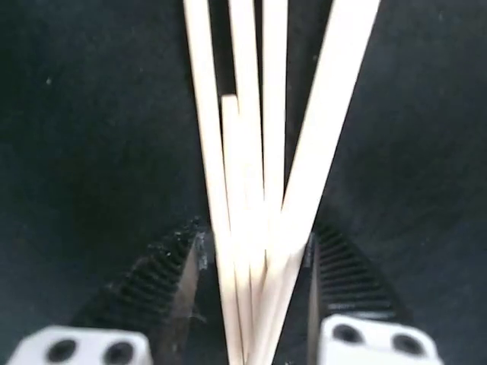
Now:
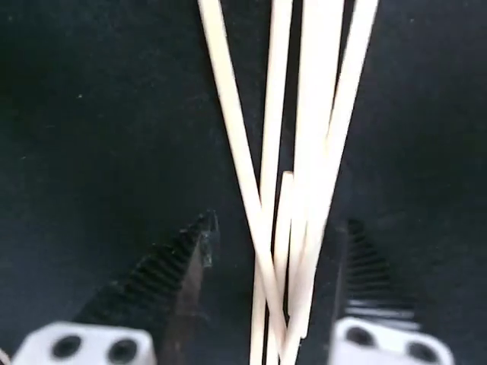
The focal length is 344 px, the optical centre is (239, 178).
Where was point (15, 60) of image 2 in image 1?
out of view
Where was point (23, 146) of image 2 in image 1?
out of view
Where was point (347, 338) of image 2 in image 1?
on the gripper
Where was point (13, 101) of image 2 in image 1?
out of view
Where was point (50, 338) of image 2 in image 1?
on the gripper
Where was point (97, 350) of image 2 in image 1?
on the gripper
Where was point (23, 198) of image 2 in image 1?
out of view
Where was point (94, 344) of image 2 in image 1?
on the gripper
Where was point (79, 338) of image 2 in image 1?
on the gripper
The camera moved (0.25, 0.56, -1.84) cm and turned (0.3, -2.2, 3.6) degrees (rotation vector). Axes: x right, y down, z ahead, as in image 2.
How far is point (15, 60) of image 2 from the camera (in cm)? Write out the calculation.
In image 1: out of view, so can't triangulate
Depth by eye ≈ 11.6 cm
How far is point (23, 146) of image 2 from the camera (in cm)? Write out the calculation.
In image 1: out of view, so can't triangulate
Depth by eye ≈ 12.7 cm
